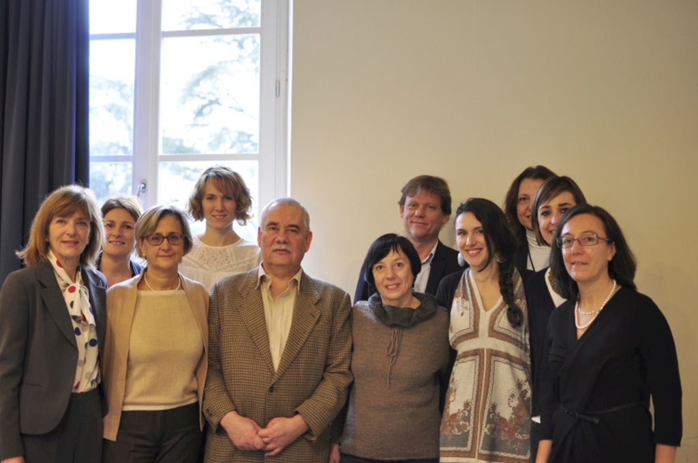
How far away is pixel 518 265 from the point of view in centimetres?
290

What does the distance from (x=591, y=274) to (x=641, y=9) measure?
1.96 metres

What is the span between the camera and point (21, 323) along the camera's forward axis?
224cm

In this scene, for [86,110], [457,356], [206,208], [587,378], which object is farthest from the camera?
[86,110]

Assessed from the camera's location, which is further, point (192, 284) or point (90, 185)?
point (90, 185)

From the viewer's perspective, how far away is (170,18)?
13.3 feet

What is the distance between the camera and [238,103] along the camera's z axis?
398cm

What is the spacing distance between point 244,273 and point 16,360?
0.88 m

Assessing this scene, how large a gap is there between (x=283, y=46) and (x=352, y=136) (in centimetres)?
80

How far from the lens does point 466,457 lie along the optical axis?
2.34 meters

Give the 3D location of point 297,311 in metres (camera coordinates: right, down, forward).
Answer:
(-0.20, 0.31, 2.54)

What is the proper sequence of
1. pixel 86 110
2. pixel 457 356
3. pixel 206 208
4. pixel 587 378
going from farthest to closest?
pixel 86 110, pixel 206 208, pixel 457 356, pixel 587 378

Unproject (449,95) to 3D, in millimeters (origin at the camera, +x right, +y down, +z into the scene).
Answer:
(544, -737, 3533)

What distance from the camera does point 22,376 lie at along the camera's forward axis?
2246 mm

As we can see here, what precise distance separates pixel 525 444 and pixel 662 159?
1850mm

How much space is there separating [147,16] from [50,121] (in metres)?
0.88

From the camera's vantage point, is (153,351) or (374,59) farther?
(374,59)

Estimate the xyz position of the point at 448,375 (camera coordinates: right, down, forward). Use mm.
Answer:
(389, 563, 2559)

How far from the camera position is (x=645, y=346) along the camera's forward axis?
2088mm

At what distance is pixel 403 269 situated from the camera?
254 cm

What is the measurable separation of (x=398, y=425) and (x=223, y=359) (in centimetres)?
71

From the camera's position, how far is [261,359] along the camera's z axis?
2.47m

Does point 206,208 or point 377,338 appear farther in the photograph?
point 206,208
